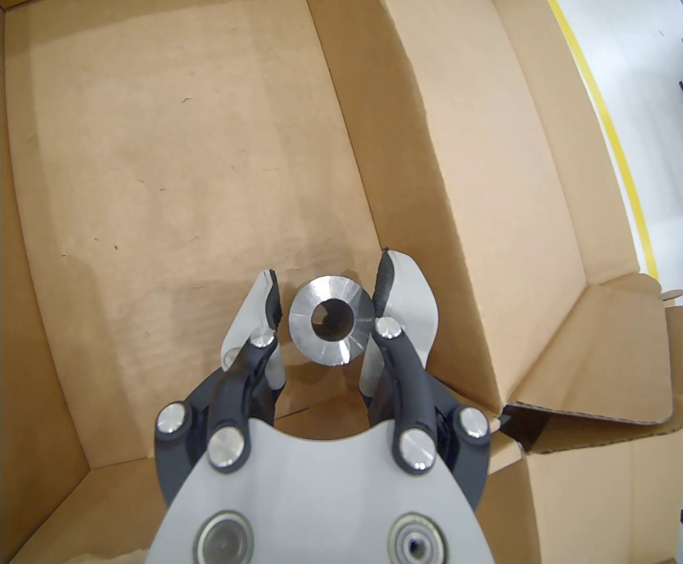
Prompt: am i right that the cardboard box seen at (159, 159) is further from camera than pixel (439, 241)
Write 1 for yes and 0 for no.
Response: 1

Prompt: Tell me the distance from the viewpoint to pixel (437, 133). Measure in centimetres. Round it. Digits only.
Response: 11

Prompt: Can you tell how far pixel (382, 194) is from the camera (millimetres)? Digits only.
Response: 149

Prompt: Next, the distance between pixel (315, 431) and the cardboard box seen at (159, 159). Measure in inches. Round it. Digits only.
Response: 7

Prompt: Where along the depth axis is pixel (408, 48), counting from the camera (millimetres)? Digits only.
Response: 105

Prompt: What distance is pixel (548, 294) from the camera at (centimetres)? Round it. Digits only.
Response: 14

